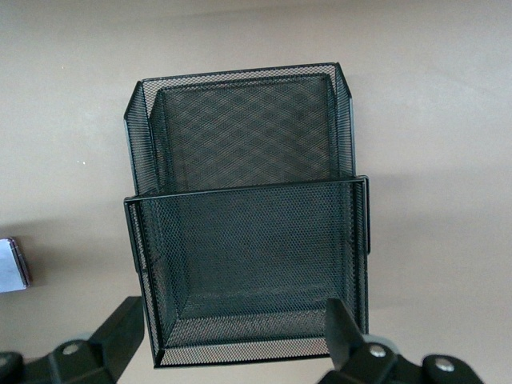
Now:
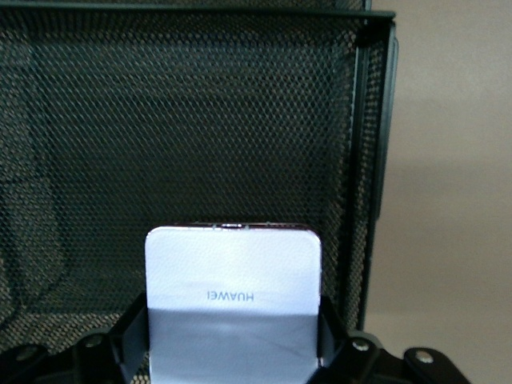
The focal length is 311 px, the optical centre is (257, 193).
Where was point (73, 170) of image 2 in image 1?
[191, 234]
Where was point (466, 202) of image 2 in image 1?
[429, 233]
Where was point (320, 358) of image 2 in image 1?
on the gripper
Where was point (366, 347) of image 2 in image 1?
on the gripper
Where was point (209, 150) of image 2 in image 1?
[271, 216]
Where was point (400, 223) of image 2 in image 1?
[390, 249]
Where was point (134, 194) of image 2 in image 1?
[228, 246]
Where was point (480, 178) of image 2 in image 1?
[435, 217]
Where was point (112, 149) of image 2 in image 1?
[214, 220]
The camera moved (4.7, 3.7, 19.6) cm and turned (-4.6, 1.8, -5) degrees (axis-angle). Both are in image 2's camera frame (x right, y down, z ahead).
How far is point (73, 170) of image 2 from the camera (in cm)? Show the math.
Same point in image 1: (191, 234)
Lens distortion: small
With the camera's turn undone = (191, 234) rotated by (4.6, -1.8, 5) degrees = (179, 203)
Disparity in x = 179 - 73 = 106 px
Pixels from centre = 179 - 257 = -78 px
Depth = (focal length · move right - pixels from centre · move ahead) / disparity = (311 · 4.7 - (-78) · 19.6) / 106 = (1461.7 - (-1528.8)) / 106 = 2990.5 / 106 = 28.2 cm
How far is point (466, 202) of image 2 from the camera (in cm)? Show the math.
Same point in image 1: (429, 233)
Lens distortion: small
With the camera's turn undone = (429, 233) rotated by (4.6, -1.8, 5) degrees = (412, 221)
Disparity in x = 412 - 466 = -54 px
Pixels from centre = 412 - 257 = 155 px
Depth = (focal length · move right - pixels from centre · move ahead) / disparity = (311 · 4.7 - 155 · 19.6) / (-54) = (1461.7 - 3038) / (-54) = -1576.3 / (-54) = 29.2 cm
